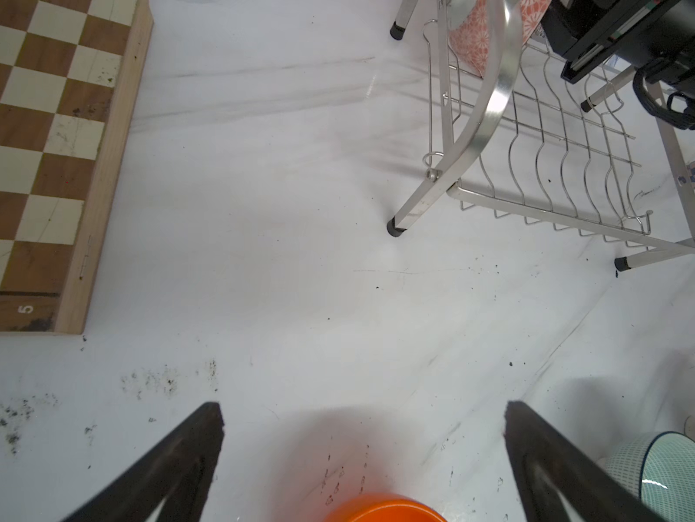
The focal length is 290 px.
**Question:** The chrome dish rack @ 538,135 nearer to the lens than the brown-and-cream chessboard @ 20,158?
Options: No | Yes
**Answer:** No

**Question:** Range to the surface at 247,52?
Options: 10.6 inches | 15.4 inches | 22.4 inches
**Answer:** 10.6 inches

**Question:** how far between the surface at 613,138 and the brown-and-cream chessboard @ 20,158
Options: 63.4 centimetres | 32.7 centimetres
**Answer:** 63.4 centimetres

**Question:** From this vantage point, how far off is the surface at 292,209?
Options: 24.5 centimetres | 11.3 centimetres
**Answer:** 24.5 centimetres

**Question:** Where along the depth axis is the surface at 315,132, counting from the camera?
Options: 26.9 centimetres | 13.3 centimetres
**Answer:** 26.9 centimetres

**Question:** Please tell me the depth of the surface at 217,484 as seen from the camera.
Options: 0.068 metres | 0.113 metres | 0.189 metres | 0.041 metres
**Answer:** 0.189 metres

